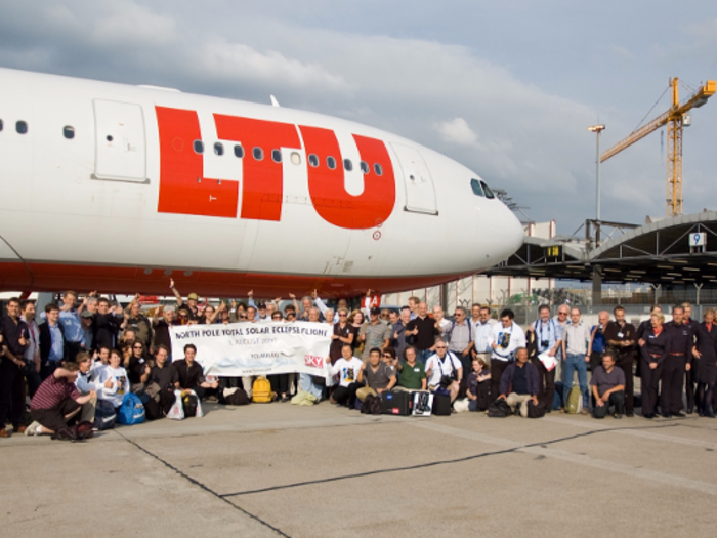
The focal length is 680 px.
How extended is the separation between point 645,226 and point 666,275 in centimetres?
1943

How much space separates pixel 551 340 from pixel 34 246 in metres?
8.96

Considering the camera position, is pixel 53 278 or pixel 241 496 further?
pixel 53 278

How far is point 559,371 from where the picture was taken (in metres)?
13.1

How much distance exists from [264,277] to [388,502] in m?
8.76

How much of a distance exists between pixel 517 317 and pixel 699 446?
59.1ft

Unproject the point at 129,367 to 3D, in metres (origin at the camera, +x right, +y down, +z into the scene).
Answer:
(-3.56, 1.53, 10.61)

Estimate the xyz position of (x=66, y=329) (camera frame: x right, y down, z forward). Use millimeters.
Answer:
(-4578, 946, 10672)

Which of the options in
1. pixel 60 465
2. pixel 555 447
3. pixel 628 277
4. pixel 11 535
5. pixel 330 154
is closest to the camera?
pixel 11 535

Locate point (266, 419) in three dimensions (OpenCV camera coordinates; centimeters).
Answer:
(-139, 228, 1033)

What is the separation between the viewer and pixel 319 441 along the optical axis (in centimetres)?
856

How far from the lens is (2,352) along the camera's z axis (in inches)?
349

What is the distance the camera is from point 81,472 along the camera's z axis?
6.73 metres

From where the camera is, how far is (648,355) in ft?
37.3

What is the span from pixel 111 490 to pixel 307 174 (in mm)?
8519

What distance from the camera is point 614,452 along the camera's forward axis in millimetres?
8125

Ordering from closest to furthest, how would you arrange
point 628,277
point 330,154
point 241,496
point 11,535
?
point 11,535 < point 241,496 < point 330,154 < point 628,277

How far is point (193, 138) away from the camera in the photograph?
41.0 ft

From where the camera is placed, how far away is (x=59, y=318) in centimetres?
1062

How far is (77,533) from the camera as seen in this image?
16.1 feet

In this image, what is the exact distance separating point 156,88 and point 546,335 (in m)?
8.70

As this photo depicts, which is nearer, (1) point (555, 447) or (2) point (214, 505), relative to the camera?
(2) point (214, 505)
